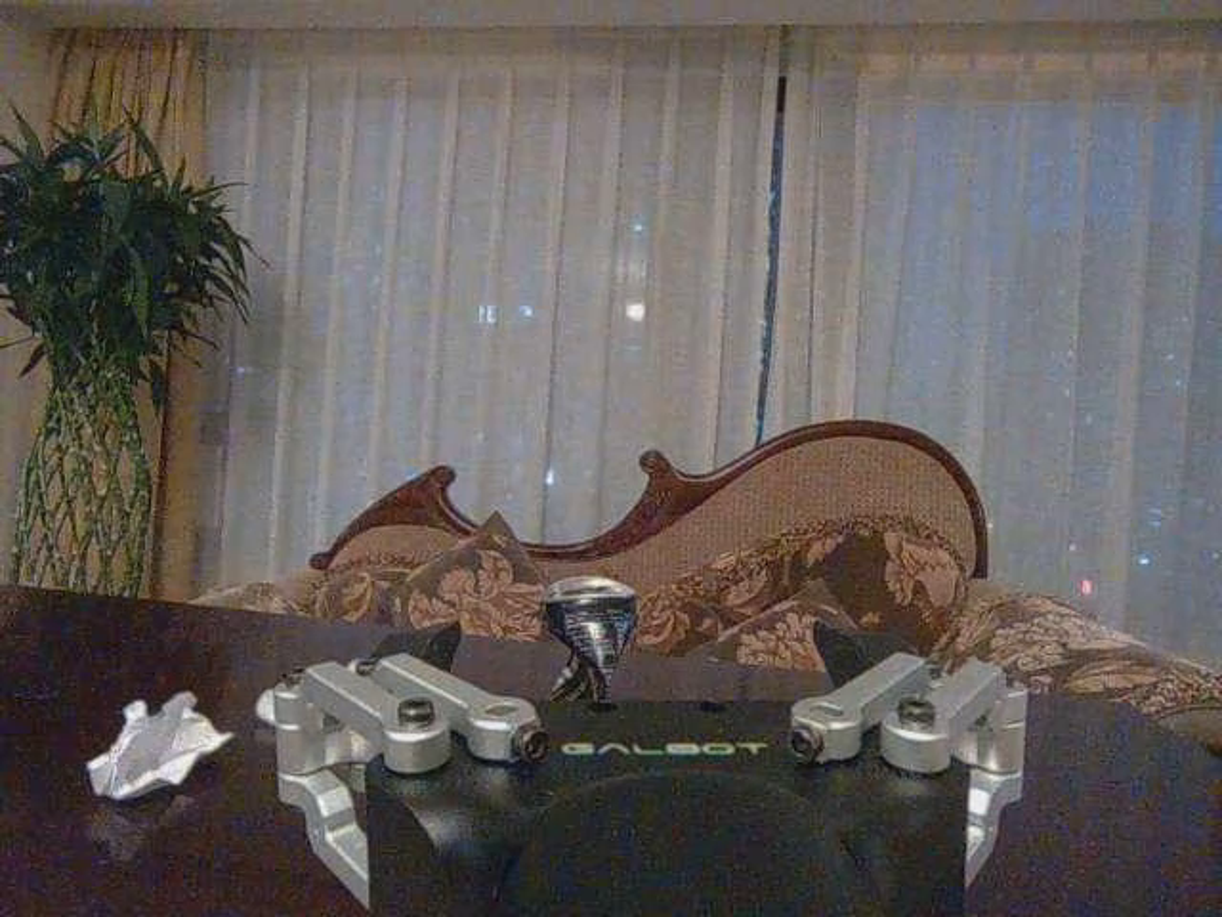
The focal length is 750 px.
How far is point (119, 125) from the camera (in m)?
2.581
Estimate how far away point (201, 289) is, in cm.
217.8
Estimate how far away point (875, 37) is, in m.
2.476
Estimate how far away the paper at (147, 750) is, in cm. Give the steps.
Actual span ≈ 6.2 cm
Edges: (96, 795), (195, 709)
Span in pixels = sqrt((195 - 96)^2 + (795 - 709)^2) = 131 px
Distance = focal length * actual span / span in pixels = 750 * 6.2 / 131 = 35.5 cm
